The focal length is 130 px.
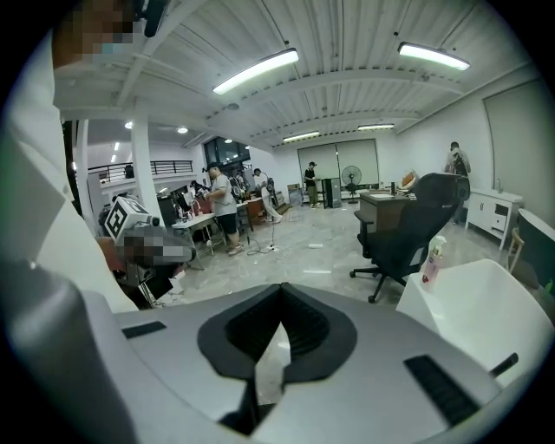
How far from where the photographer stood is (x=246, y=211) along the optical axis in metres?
3.35

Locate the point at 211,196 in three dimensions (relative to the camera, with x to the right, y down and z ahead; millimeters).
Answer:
(-1078, -403, 1931)

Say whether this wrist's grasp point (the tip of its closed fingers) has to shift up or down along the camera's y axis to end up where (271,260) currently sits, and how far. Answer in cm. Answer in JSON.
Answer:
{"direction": "down", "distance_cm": 53.5}

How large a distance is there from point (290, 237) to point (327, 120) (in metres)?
3.45

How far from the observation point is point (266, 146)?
493.2cm

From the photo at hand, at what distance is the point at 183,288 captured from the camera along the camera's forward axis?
4.904 ft

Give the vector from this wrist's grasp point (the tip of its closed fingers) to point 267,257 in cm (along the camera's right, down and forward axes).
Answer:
(-17.3, 52.2, 191.5)

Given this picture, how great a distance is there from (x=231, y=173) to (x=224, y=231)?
210.08 inches

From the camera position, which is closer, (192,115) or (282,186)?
(192,115)

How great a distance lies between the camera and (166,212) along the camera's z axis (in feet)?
5.70

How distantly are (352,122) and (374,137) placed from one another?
1.46m

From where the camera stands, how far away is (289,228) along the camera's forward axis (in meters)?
3.11

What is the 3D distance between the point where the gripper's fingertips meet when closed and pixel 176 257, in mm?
179

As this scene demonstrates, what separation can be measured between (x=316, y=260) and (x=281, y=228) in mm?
1595

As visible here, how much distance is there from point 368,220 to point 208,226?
2823mm

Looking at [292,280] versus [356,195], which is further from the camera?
[356,195]

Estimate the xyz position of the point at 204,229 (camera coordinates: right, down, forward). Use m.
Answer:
(-1.473, 0.152, 2.378)

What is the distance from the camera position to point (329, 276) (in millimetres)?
1372

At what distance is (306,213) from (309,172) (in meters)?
1.54

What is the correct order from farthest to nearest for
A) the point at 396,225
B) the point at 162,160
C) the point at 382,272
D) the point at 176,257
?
the point at 162,160 > the point at 396,225 > the point at 382,272 > the point at 176,257

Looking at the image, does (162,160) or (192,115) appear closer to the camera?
(192,115)

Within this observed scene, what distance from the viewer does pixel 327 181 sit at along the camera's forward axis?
4.01 metres

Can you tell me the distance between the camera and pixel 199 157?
683.0 centimetres

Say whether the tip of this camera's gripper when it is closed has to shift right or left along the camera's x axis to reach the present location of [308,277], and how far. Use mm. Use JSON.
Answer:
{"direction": "right", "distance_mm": 350}

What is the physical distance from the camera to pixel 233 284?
5.009 feet

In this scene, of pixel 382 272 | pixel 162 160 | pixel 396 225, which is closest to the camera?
pixel 382 272

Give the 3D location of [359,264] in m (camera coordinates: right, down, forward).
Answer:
(0.996, 0.524, 1.430)
